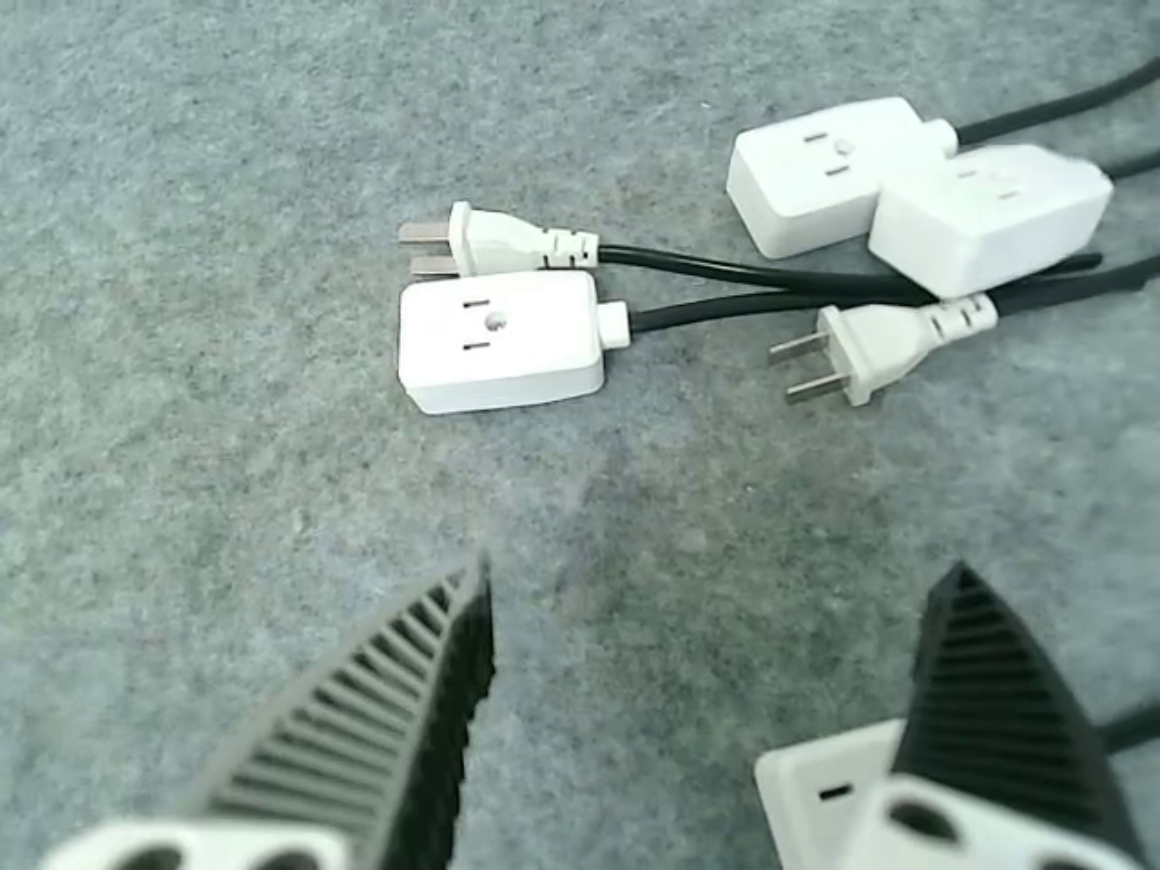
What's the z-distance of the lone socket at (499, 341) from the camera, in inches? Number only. 7.7
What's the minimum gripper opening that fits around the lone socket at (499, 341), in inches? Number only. 1.3
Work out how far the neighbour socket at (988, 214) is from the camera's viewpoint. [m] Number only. 0.181
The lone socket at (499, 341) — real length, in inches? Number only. 2.2
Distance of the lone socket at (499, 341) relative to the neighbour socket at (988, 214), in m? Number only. 0.113
